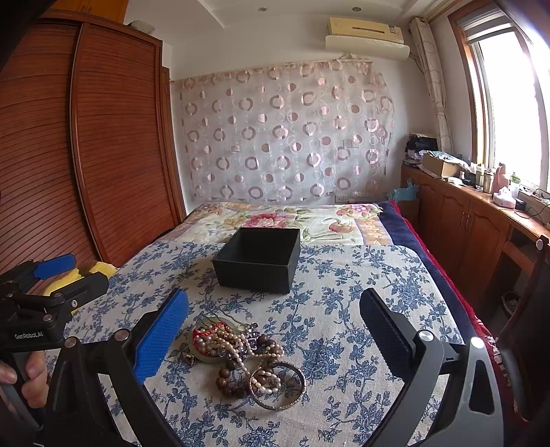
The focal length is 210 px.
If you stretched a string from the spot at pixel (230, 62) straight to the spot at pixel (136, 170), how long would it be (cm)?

162.6cm

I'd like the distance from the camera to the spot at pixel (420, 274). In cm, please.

32.3cm

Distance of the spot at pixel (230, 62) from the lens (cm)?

168.2cm

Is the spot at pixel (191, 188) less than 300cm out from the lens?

Yes

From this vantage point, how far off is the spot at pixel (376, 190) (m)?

2.041m

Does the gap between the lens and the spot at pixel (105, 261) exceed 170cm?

No

